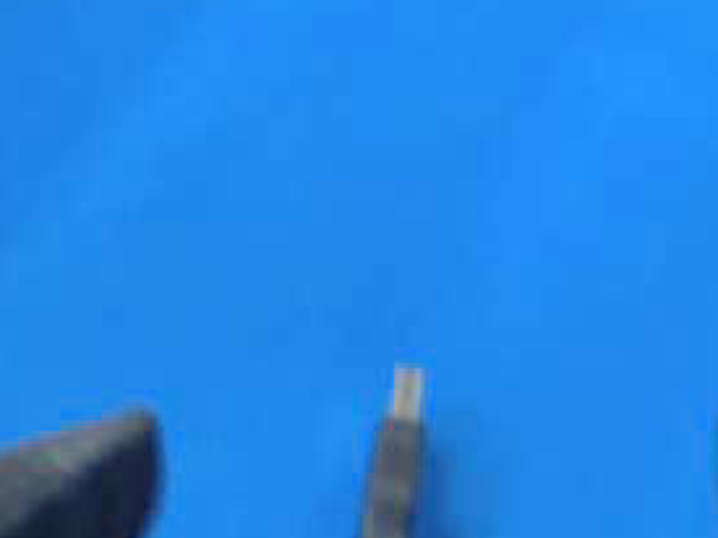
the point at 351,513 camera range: 26.7 centimeters
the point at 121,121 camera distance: 32.1 centimeters
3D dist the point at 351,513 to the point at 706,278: 8.4 centimeters
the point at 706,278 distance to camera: 30.6 centimeters
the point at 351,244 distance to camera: 30.5 centimeters
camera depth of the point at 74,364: 28.3 centimeters
